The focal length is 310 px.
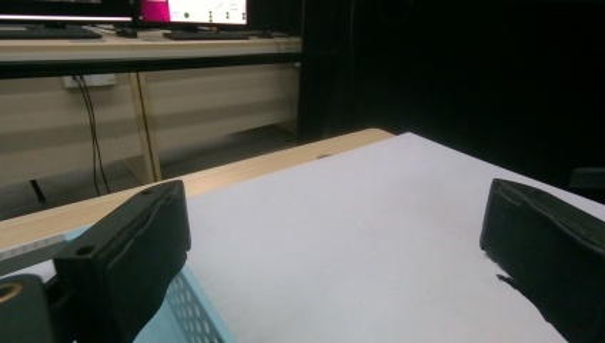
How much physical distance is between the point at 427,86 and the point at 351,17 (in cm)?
49.6

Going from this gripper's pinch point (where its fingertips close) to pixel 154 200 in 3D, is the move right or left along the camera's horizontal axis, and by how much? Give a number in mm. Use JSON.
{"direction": "left", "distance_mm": 46}

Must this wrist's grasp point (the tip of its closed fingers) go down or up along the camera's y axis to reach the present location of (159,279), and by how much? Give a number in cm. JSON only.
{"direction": "down", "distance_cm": 1.8}

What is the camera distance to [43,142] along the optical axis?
3.753ft

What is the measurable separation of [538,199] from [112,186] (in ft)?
5.965

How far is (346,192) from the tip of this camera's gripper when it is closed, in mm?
386

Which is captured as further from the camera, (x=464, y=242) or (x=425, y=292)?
(x=464, y=242)

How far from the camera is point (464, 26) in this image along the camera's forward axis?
1.137m

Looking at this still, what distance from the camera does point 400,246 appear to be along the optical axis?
0.391 m

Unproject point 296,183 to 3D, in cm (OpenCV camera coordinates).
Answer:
(-1.1, 1.9, 50.5)

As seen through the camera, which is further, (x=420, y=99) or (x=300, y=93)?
(x=300, y=93)

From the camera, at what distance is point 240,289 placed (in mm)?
314

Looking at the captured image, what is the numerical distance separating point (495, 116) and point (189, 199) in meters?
1.108

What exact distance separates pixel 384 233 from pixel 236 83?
1403 millimetres

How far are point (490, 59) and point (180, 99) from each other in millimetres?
1295

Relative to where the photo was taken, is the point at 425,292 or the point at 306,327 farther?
the point at 425,292

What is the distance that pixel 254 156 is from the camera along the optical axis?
6.434 ft

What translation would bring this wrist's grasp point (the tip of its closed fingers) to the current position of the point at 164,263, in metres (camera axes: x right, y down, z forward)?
(-0.043, 0.015, -0.038)

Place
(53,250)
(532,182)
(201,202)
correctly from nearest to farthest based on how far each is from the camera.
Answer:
(53,250)
(201,202)
(532,182)

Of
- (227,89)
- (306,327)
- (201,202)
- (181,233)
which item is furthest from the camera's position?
(227,89)

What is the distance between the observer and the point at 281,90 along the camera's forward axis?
185.4 cm

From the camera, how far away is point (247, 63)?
1194 millimetres

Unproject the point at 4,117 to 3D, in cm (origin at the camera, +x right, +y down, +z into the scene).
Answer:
(-100.8, -18.2, 104.2)

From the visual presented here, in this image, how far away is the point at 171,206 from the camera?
3.16 inches

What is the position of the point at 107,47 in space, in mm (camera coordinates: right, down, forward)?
(-728, -462, 1147)

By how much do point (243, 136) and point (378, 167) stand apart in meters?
1.743

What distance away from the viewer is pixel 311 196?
476 mm
